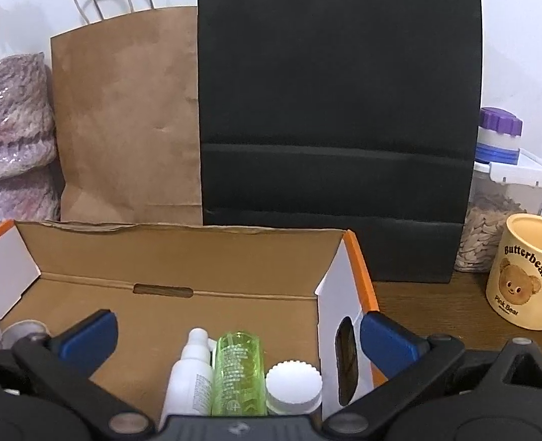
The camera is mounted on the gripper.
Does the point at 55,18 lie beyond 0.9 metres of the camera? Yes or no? no
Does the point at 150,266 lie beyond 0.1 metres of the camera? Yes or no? yes
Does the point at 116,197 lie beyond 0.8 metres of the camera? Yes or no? no
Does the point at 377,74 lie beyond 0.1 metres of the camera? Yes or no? yes
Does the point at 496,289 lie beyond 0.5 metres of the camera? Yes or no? no
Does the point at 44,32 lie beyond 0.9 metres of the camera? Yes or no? no
